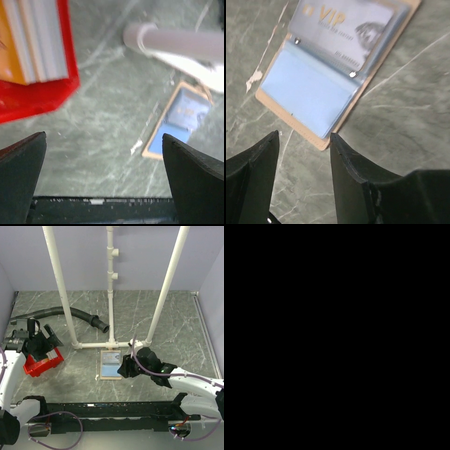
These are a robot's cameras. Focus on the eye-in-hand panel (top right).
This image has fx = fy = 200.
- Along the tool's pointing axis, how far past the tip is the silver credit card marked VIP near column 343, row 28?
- 88 mm
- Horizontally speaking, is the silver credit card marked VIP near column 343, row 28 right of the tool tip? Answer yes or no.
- Yes
